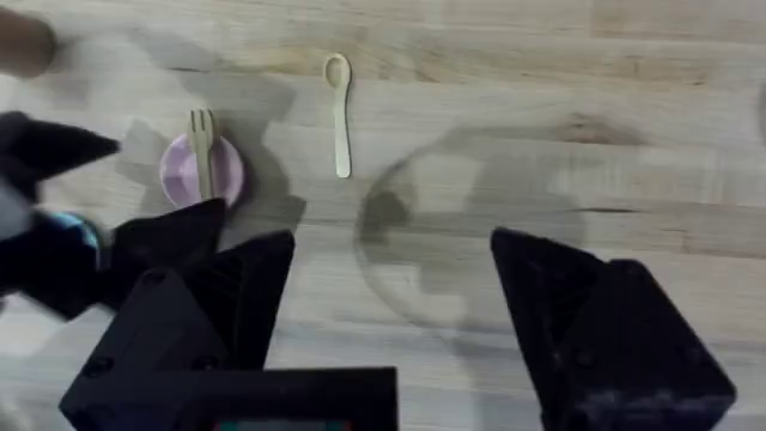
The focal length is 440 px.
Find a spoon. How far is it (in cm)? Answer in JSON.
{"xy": [336, 65], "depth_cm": 39.4}
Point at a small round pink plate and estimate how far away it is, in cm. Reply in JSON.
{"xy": [180, 178], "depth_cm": 41.0}
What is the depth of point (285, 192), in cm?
40.9
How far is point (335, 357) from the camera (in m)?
0.418
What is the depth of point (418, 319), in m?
0.409
